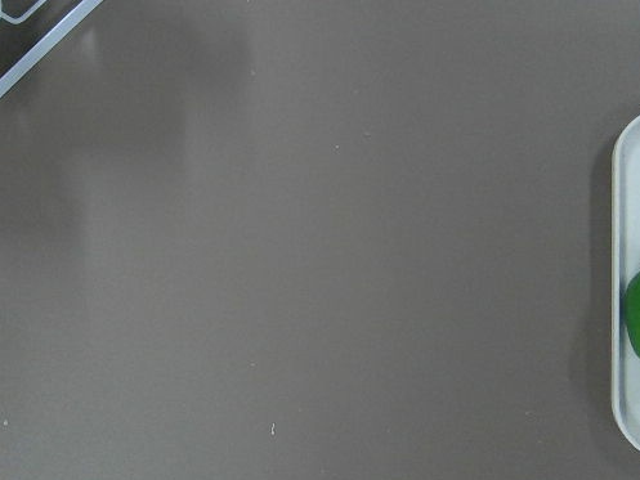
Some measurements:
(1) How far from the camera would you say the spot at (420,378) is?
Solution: Approx. 39.6 cm.
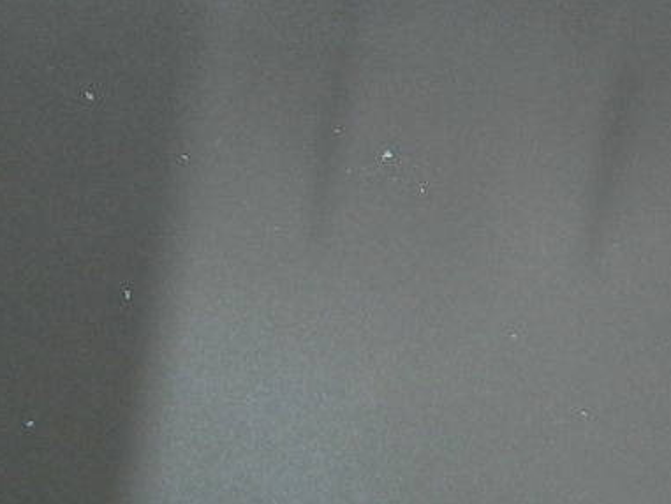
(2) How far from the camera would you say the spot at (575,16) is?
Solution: Approx. 27.6 cm.
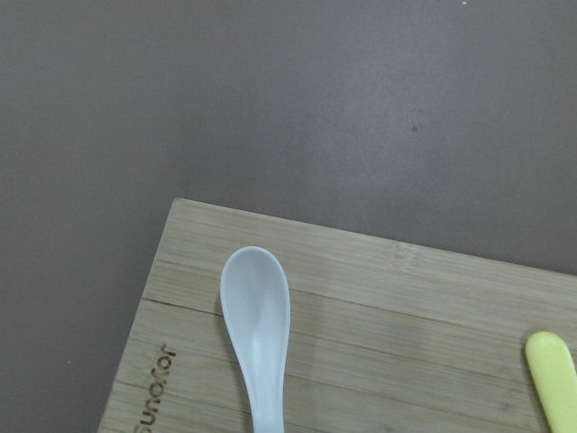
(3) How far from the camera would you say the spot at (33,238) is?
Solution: Approx. 26.5 cm.
